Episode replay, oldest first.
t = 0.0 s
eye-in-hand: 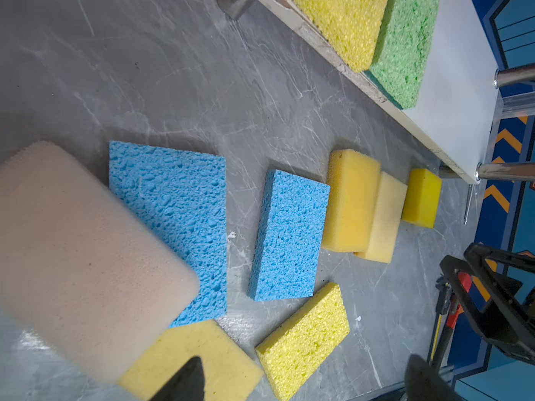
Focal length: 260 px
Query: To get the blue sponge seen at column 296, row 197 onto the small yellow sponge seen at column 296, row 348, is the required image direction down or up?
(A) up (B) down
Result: B
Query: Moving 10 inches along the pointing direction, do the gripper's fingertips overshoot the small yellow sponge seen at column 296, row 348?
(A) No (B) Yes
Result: B
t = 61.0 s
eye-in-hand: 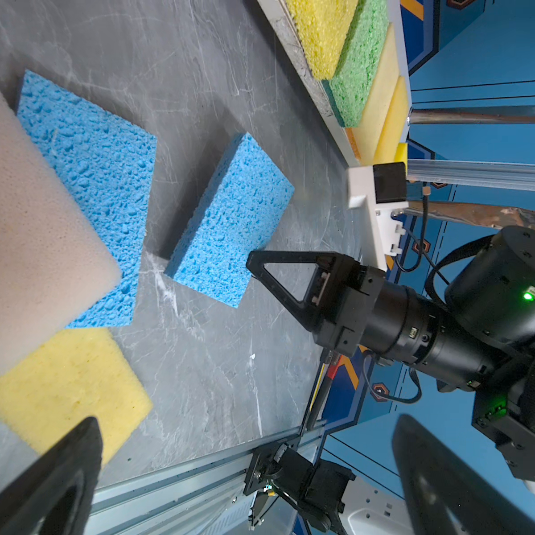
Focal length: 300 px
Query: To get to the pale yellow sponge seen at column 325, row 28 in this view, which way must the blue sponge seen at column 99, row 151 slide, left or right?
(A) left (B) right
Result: B
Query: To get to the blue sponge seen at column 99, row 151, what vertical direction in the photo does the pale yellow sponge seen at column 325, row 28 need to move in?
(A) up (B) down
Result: B
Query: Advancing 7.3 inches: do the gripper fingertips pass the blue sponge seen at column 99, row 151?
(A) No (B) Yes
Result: B
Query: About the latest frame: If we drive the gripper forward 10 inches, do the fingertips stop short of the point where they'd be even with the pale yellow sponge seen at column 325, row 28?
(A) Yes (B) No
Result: B
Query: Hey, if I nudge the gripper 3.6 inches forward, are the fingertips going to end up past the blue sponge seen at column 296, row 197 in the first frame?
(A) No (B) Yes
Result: A
